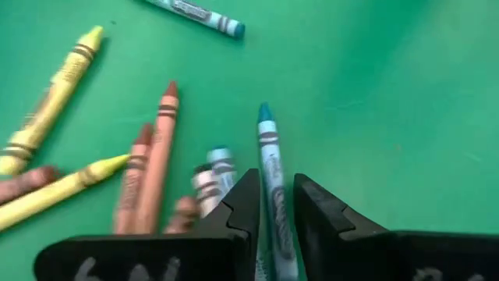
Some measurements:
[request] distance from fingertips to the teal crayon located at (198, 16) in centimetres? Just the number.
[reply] 10.7
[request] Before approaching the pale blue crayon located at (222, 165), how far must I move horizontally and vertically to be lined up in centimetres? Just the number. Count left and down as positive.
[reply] [2.4, -0.7]
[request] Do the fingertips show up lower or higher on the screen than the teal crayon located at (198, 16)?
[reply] lower
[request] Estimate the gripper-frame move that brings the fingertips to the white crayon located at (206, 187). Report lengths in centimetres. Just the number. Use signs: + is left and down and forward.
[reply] [3.0, 0.0, -0.3]
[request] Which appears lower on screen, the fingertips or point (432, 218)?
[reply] point (432, 218)
